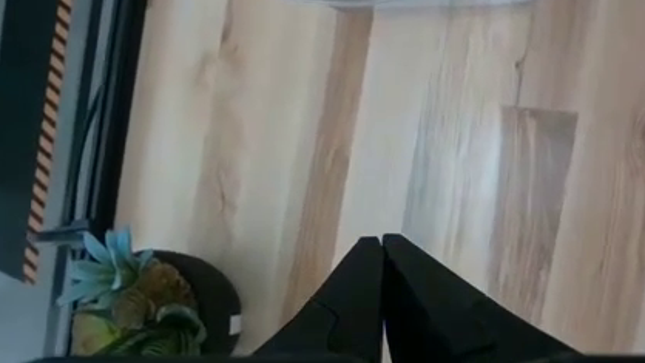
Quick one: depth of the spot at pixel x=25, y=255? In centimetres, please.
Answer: It's about 206.2 centimetres away.
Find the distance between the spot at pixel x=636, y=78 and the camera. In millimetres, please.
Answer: It's about 247 millimetres away.
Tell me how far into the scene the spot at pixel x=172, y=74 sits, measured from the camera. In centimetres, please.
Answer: It's 42.3 centimetres away.
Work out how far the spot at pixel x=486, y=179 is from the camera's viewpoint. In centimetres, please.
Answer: It's roughly 28.5 centimetres from the lens.
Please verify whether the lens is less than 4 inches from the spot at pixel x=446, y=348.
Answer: yes
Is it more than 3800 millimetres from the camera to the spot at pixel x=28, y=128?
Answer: no
